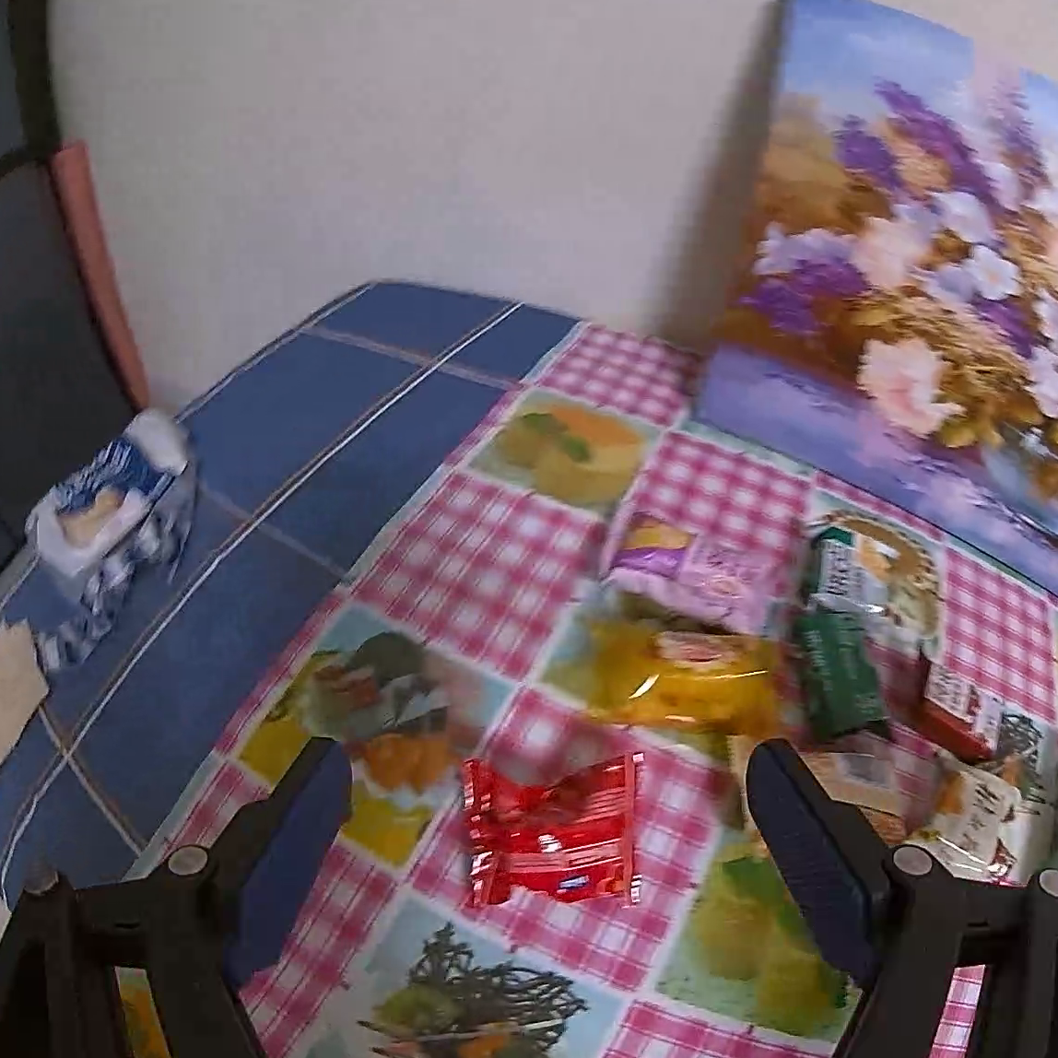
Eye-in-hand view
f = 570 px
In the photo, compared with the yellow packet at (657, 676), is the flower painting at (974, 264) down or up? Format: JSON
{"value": "up"}
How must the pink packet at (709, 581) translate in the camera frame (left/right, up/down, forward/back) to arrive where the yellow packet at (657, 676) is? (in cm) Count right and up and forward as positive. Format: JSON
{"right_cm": -3.9, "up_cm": -4.7, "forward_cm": -4.5}
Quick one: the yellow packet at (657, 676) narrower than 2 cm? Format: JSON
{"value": false}
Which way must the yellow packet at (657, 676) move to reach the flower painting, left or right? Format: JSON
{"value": "right"}
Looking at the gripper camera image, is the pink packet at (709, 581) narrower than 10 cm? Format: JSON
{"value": true}
